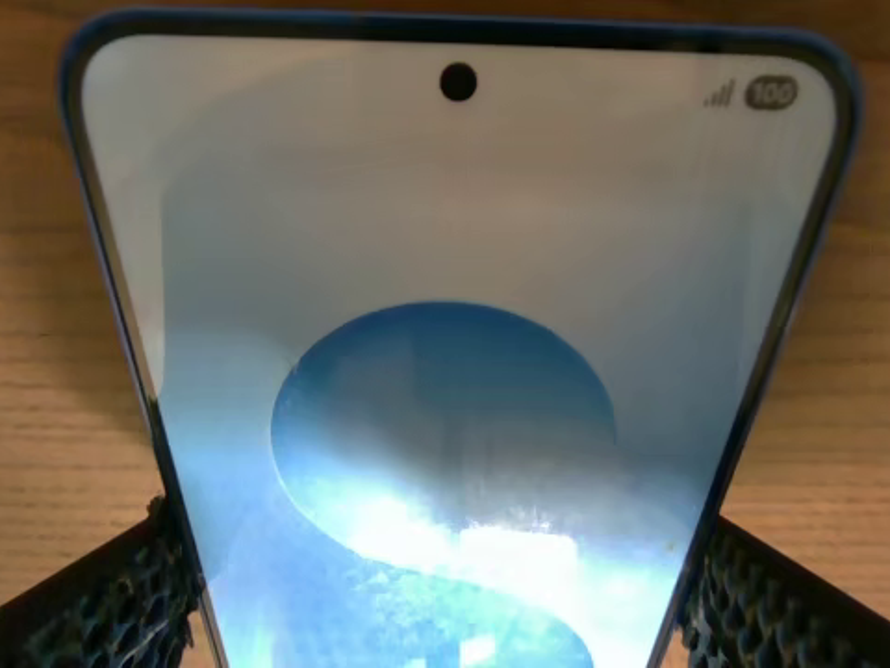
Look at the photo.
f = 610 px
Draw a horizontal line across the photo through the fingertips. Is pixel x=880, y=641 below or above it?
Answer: Below.
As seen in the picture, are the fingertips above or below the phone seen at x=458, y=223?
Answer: Below.
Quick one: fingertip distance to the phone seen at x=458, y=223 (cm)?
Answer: 5.3 cm.
